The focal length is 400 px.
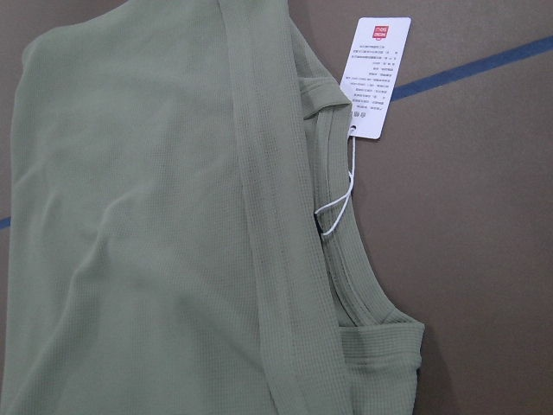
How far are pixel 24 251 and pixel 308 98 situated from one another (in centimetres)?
29.2

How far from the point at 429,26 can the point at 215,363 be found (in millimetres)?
283

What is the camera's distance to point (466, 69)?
0.27 meters

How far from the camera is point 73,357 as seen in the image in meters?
0.32

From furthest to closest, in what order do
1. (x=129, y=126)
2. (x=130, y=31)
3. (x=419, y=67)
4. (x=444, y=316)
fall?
(x=130, y=31), (x=129, y=126), (x=419, y=67), (x=444, y=316)

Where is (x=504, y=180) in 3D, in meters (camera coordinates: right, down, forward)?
(0.140, -0.016, 0.246)

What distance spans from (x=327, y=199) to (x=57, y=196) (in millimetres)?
251

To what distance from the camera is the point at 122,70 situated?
391mm

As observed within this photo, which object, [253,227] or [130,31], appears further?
[130,31]

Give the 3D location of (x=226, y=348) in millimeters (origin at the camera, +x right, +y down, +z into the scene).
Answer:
(-35, 99, 277)

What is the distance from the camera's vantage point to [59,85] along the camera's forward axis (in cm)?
41.7

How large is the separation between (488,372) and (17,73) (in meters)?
0.53

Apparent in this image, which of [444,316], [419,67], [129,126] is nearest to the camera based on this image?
[444,316]

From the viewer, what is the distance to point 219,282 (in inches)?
11.54

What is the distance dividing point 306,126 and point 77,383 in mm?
266

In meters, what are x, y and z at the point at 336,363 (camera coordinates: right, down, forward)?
(0.036, 0.096, 0.244)

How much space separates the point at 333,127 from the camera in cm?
28.9

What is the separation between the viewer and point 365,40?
30.2cm

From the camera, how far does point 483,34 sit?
27.4 cm

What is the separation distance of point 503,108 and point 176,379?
0.29 meters

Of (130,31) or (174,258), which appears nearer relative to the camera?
(174,258)

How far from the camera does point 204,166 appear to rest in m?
0.32

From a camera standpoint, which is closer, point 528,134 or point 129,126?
point 528,134
